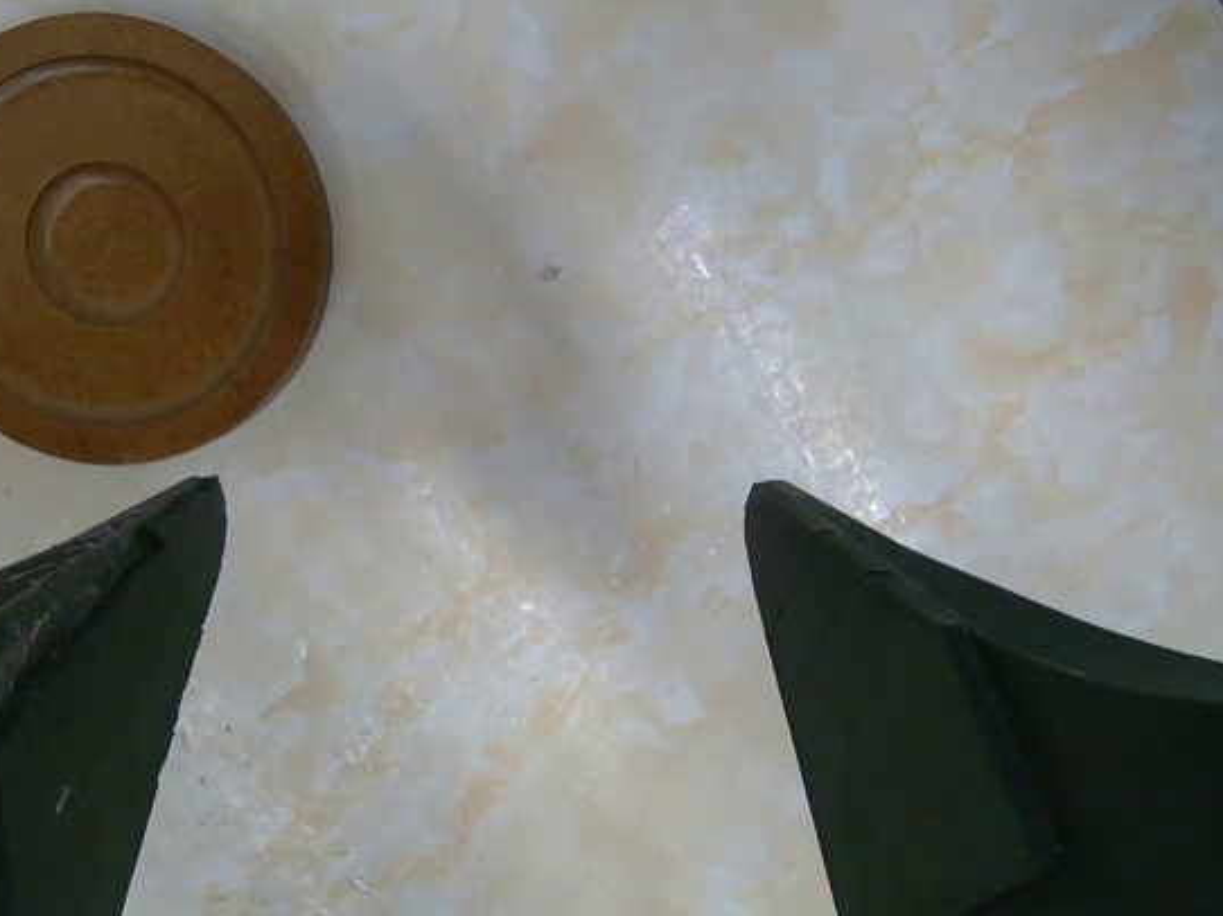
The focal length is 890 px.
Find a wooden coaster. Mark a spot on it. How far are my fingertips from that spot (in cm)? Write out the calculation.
Where the fingertips would meet: pixel (485, 502), depth ≈ 14.9 cm
Wooden coaster: pixel (109, 229), depth ≈ 21.8 cm
Ahead = object depth − fingertip depth = 21.8 − 14.9 = 6.9 cm
Right of the fingertips ≈ -9.5 cm
Down from the fingertips ≈ -5.8 cm
Straight-line distance = √(ahead² + right² + down²) = √(6.9² + (-9.5)² + (-5.8)²) = 13.1 cm
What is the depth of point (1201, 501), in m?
0.227
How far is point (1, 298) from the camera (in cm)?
21.8
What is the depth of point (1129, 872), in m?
0.064
